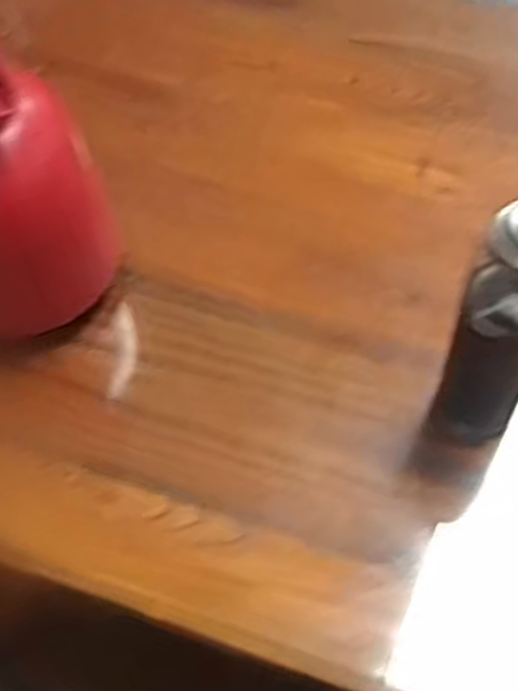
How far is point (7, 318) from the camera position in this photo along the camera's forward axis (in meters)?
0.791

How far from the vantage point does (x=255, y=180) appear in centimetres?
92.4

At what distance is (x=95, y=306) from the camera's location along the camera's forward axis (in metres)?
0.836

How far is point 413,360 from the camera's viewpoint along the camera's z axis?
79.3cm

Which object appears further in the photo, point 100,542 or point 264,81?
point 264,81

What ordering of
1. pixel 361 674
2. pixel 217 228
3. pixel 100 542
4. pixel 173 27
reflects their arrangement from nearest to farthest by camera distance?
pixel 361 674 → pixel 100 542 → pixel 217 228 → pixel 173 27

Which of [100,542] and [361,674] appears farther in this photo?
[100,542]

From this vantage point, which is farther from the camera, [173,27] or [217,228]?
[173,27]

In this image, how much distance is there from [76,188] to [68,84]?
0.233 meters

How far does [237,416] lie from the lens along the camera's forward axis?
2.594 ft

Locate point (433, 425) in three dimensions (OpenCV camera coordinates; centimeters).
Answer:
(13.5, 6.3, 74.4)

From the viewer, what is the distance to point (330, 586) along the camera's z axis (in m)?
0.686

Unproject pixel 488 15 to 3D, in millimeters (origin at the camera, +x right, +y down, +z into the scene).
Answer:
(224, -316, 1010)

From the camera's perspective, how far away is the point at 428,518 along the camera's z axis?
0.756 meters

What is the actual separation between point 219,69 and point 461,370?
1.404ft

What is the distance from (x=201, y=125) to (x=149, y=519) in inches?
15.64

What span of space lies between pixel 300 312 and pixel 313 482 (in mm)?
161

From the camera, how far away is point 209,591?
27.59 inches

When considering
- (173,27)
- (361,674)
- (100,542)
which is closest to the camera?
(361,674)

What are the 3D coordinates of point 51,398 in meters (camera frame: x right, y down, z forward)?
(-0.172, 0.046, 0.805)

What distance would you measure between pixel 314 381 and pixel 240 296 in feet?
0.358

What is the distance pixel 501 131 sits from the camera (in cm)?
93.1

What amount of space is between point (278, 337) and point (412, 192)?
191 mm
